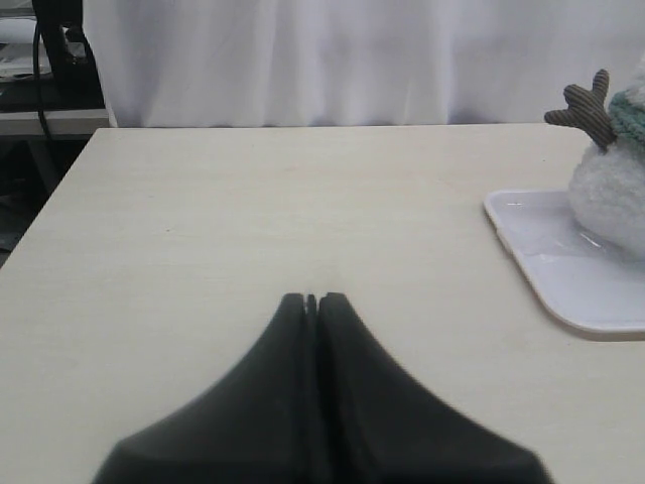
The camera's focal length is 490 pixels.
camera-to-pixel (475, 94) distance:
68.1 cm
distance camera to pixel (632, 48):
64.3 cm
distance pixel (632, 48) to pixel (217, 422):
75.3 cm
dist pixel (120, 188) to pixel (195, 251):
15.5 cm
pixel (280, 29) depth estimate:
61.4 cm
